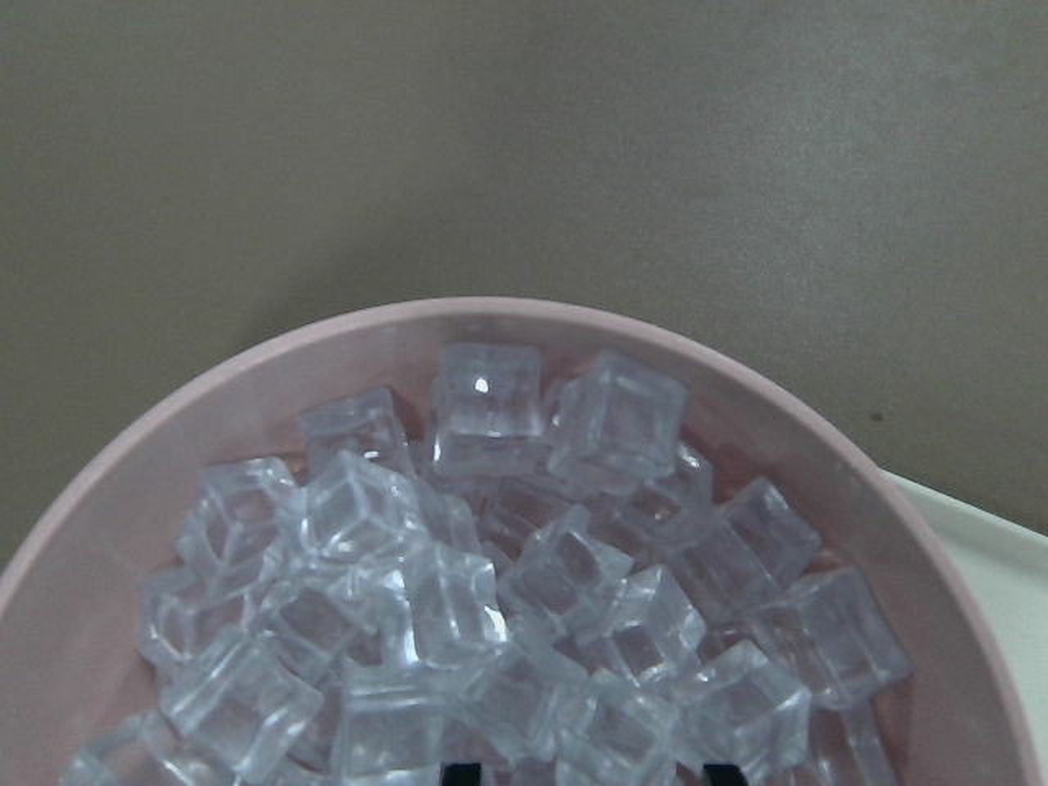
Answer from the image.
**Along the viewing direction, how far away is the ice at (824, 629) in inches? No need to be exact. Just the number.**
6

**How wide does the hand have to open to take the ice at (824, 629) in inches? No need to be exact. Just the number.**
1

